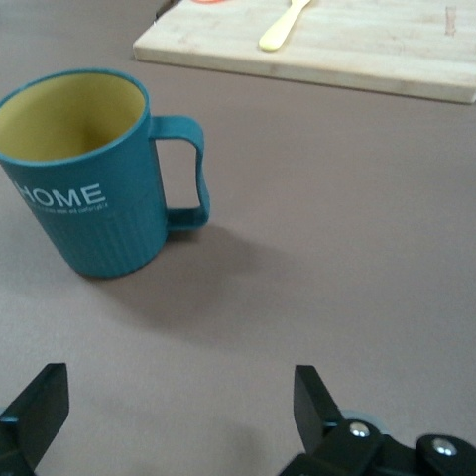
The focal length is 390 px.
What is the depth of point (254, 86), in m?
0.367
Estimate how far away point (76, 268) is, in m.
0.240
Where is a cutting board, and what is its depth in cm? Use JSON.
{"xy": [397, 47], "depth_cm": 36.1}
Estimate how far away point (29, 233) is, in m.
0.273
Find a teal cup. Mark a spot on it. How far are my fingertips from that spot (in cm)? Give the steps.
Where the fingertips would meet: at (181, 387), depth ~ 16.4 cm
Teal cup: at (73, 136), depth ~ 24.2 cm
Ahead = object depth - fingertip depth = 24.2 - 16.4 = 7.8 cm
Right of the fingertips ~ -7.3 cm
Down from the fingertips ~ -12.9 cm
Straight-line distance = sqrt(ahead**2 + right**2 + down**2) = sqrt(7.8**2 + (-7.3)**2 + (-12.9)**2) = 16.7 cm
